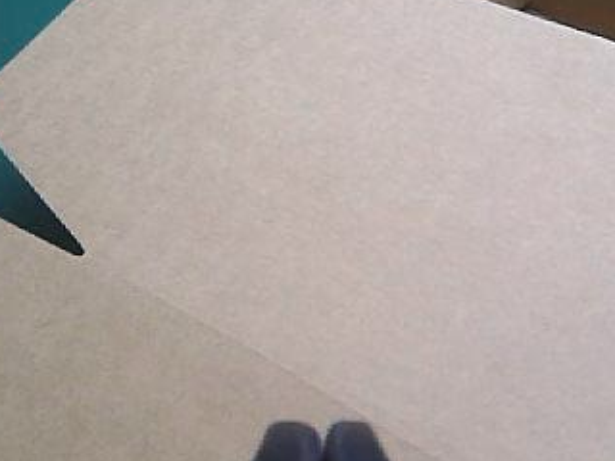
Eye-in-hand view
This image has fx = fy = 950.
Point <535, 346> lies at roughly 0.289 meters from the camera.
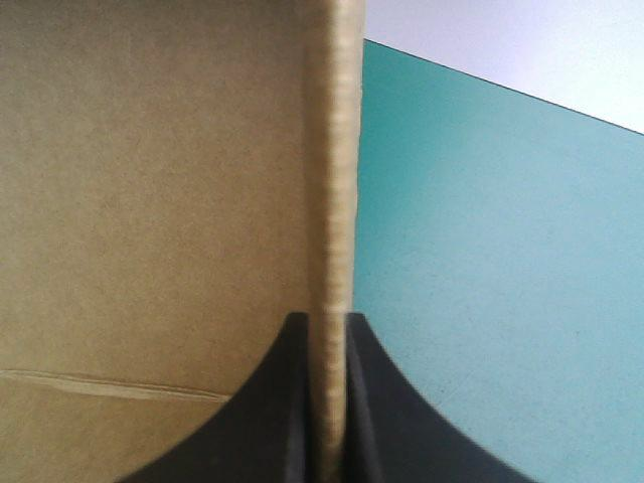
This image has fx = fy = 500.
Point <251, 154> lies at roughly 0.156 meters from the camera.
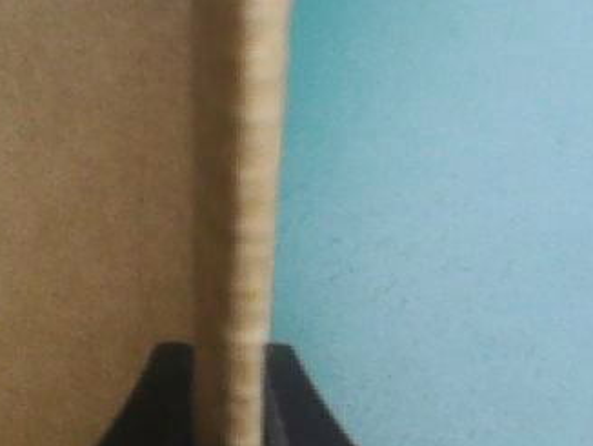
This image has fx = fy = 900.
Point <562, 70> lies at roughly 0.430 meters from the camera.
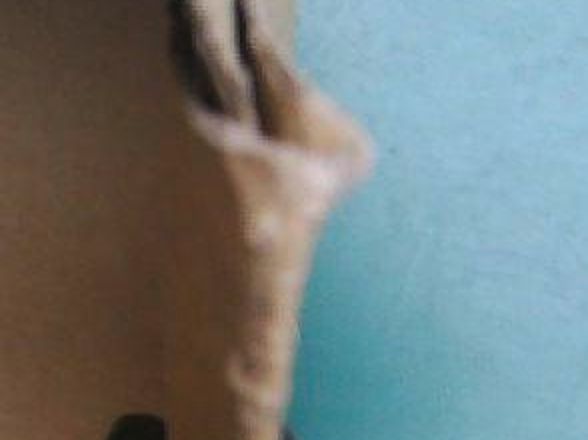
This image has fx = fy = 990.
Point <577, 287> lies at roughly 0.222 meters from the camera.
